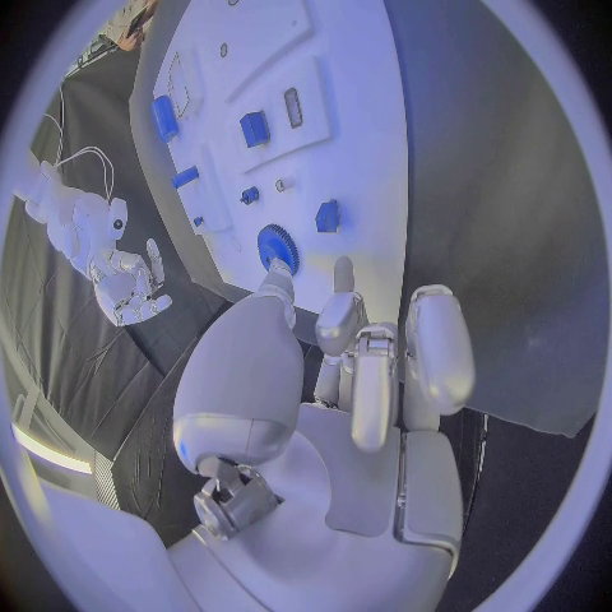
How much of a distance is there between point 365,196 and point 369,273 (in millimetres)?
59

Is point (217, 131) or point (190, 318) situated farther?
point (190, 318)

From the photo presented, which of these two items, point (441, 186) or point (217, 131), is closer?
point (441, 186)

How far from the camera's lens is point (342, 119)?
0.093 metres

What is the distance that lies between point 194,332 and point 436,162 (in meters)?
1.412

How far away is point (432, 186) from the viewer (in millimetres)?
90

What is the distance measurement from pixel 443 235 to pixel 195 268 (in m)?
0.635

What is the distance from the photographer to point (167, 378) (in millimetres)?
898

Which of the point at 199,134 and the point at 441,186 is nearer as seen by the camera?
the point at 441,186

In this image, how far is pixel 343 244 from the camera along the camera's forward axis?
15.6 centimetres

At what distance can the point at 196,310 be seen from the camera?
111.1 cm

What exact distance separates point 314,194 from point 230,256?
226 mm

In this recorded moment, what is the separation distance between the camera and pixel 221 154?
0.548 ft

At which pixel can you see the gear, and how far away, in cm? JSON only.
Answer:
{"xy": [276, 246], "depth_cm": 19.3}

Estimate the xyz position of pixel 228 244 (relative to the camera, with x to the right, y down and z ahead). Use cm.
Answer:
(-14.5, -9.0, 28.1)

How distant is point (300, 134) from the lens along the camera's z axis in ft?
0.358

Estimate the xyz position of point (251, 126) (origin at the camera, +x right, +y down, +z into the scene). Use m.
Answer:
(-0.047, -0.116, 0.106)

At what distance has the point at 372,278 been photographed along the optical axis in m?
0.159
